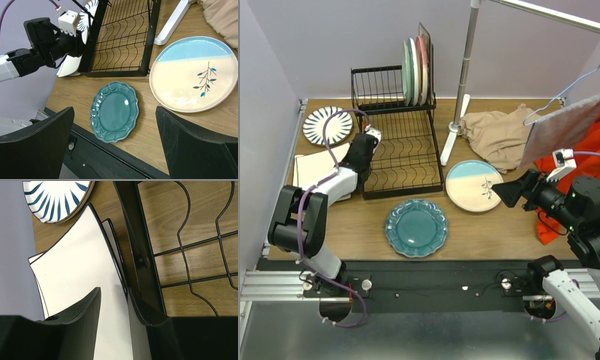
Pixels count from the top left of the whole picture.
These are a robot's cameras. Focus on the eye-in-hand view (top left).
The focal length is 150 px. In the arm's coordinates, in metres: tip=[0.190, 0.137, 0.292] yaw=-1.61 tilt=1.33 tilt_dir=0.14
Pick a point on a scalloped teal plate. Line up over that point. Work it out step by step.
Scalloped teal plate: at (114, 117)
Spot straight below the gripper: (182, 133)
Error right in the picture ≈ -0.211 m
Error up in the picture ≈ 0.066 m
Picture right, in the arm's axes = (cos(yaw), sin(yaw)) = (cos(-1.61), sin(-1.61)) = (-0.039, -0.999)
Picture up, in the arm's axes = (-sin(yaw), cos(yaw)) = (0.999, -0.039)
Move = error right × picture right + error up × picture up = -0.211 × (-0.039, -0.999) + 0.066 × (0.999, -0.039) = (0.074, 0.208) m
Target = tip + move = (0.190, 0.137) + (0.074, 0.208) = (0.264, 0.345) m
Distance to move = √(0.074² + 0.208²) = 0.221 m
Lined up already (within 0.02 m)? 0.221 ≥ 0.02, so no
